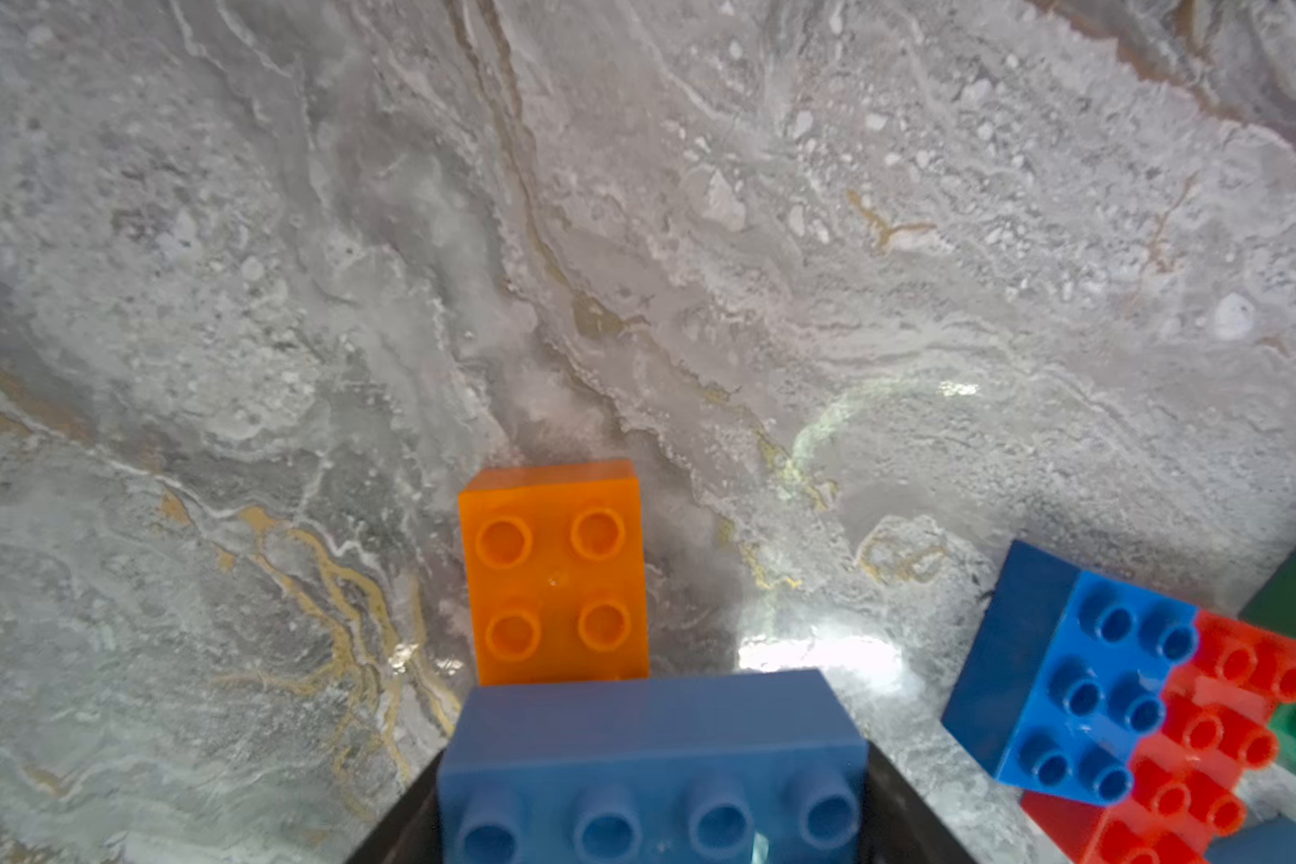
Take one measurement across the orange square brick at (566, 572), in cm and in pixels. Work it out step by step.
Physical span ≈ 3.1 cm
Edges: (467, 580), (643, 567)
Span in pixels = √((643 - 467)² + (580 - 567)²) = 176 px
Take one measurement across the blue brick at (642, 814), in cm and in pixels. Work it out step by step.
Physical span ≈ 6.1 cm
Edges: (443, 825), (860, 804)
Span in pixels = √((860 - 443)² + (825 - 804)²) = 418 px
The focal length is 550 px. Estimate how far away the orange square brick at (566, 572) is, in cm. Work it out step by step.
Depth = focal length · physical span / span in pixels = 550 · 3.1 / 176 = 9.7 cm
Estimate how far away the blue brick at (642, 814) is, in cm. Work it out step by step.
Depth = focal length · physical span / span in pixels = 550 · 6.1 / 418 = 8.0 cm
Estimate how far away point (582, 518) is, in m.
0.094
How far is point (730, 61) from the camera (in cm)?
10.5
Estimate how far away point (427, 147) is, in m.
0.101
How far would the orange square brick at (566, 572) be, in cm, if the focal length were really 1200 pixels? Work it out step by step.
Depth = focal length · physical span / span in pixels = 1200 · 3.1 / 176 = 21.1 cm
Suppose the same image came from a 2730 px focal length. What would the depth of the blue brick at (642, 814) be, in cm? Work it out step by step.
Depth = focal length · physical span / span in pixels = 2730 · 6.1 / 418 = 39.8 cm
